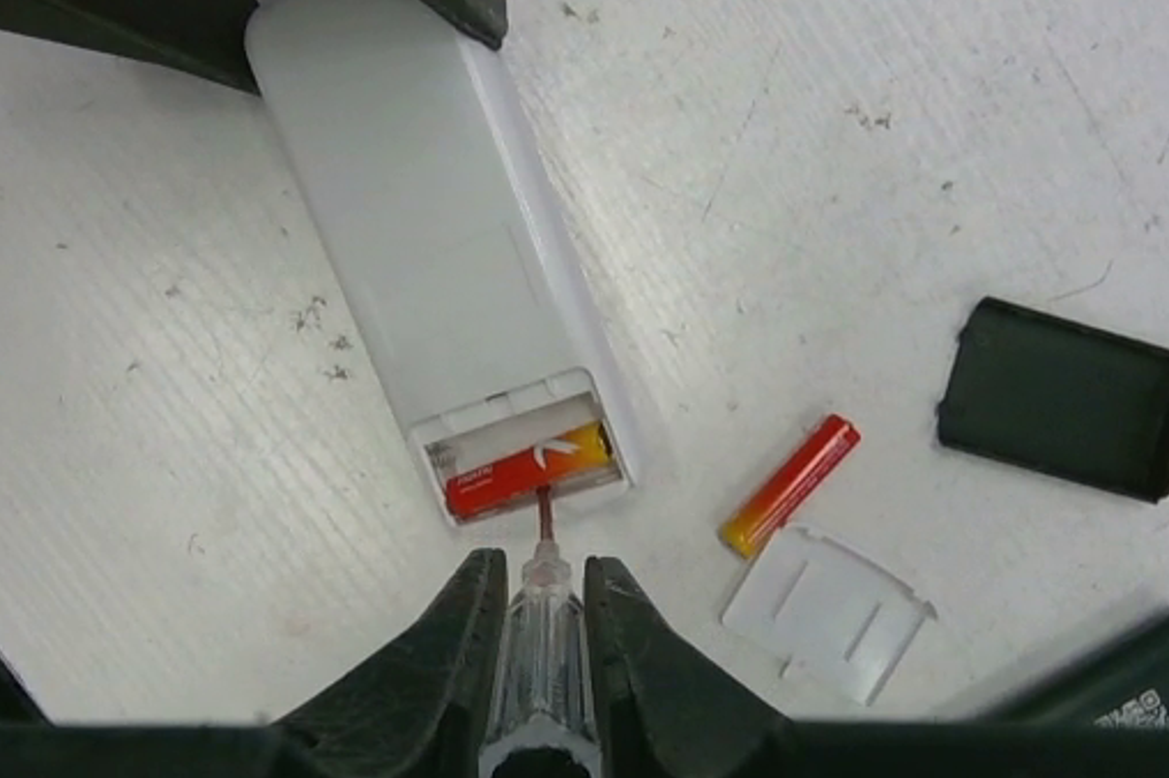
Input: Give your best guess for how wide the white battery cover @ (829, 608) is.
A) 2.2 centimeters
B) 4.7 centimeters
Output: B) 4.7 centimeters
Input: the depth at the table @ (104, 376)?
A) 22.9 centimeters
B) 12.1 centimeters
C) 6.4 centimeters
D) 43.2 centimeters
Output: A) 22.9 centimeters
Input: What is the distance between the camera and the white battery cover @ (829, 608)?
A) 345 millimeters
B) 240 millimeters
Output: B) 240 millimeters
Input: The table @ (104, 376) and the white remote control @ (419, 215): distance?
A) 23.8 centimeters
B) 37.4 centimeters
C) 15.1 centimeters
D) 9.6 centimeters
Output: D) 9.6 centimeters
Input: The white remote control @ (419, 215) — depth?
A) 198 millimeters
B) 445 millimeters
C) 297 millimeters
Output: A) 198 millimeters
